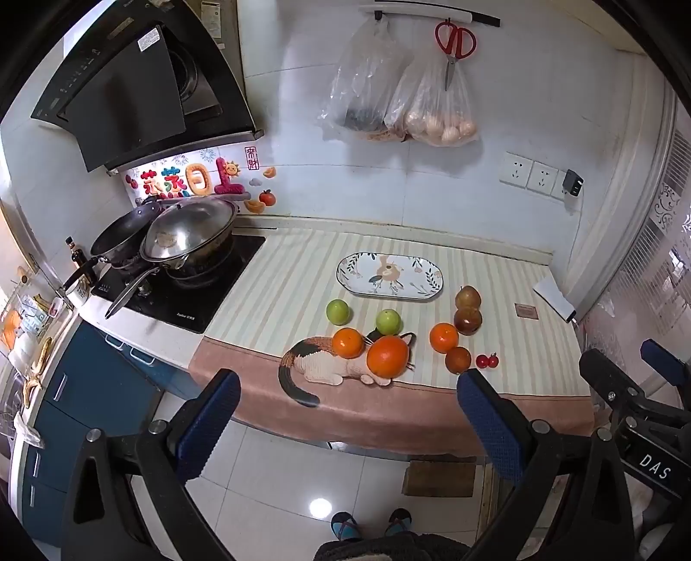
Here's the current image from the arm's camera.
How distant is the point at (327, 462) from the point at (545, 326)? Measure in cm.

about 101.0 cm

Range to the point at (327, 462)? Measure in cm.

about 100.1 cm

ok so the point at (545, 326) and the point at (394, 201), which one is further away from the camera in this shot

the point at (394, 201)

Need to know how much deeper the point at (439, 218) is than the point at (458, 165). Measure in cm.

about 13.6 cm

the depth at the point at (198, 161)? Measure in cm.

about 73.2 cm

Distance of the point at (403, 272) from the lens? Measure in cm.

about 69.7 cm

